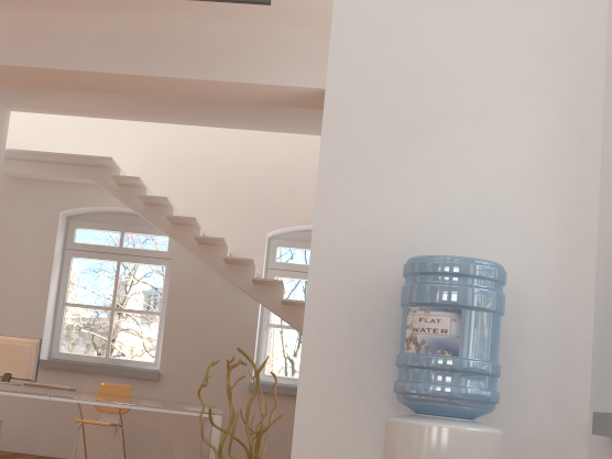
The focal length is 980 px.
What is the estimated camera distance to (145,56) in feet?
22.0

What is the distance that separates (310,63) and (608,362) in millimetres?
3555

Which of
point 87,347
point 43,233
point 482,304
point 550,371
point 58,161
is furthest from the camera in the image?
point 87,347

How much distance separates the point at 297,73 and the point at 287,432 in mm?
4702

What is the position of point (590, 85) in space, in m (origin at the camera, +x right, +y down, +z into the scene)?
(1.15, -0.59, 4.11)

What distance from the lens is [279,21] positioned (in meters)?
6.59

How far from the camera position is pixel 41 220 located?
10.5m

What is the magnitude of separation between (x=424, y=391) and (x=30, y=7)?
447 centimetres

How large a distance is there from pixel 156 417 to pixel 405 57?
6909 millimetres

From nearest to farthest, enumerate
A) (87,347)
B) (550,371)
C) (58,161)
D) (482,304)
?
(482,304) < (550,371) < (58,161) < (87,347)

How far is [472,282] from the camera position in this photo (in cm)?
354

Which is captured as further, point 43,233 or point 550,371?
point 43,233

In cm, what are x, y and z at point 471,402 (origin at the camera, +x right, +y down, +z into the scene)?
(57, 60, 348)

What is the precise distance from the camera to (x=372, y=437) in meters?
3.87

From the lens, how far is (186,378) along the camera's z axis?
10.2 metres

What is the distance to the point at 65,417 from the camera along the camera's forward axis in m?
10.2

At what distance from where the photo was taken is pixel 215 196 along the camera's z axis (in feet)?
34.7

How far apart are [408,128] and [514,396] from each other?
45.2 inches

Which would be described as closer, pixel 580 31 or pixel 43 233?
pixel 580 31

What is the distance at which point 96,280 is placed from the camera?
41.1 ft

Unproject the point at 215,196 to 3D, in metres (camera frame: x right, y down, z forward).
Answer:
(-0.99, -0.36, 10.56)

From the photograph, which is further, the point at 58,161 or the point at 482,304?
the point at 58,161

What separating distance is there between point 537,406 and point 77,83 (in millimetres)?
4375
